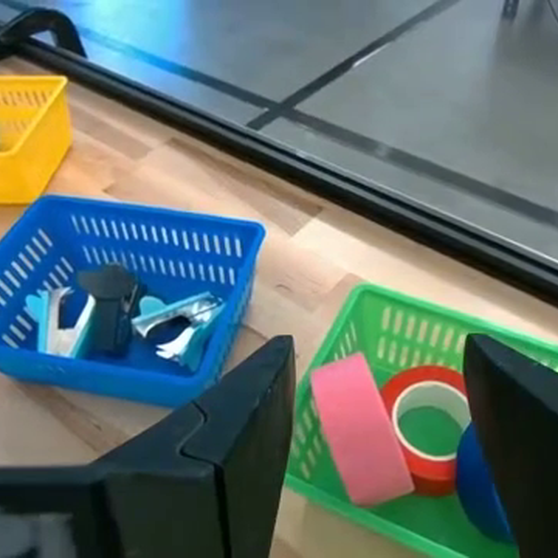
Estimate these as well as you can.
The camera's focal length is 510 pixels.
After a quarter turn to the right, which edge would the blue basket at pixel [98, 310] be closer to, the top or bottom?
Top
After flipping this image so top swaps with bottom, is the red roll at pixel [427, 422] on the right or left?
Right
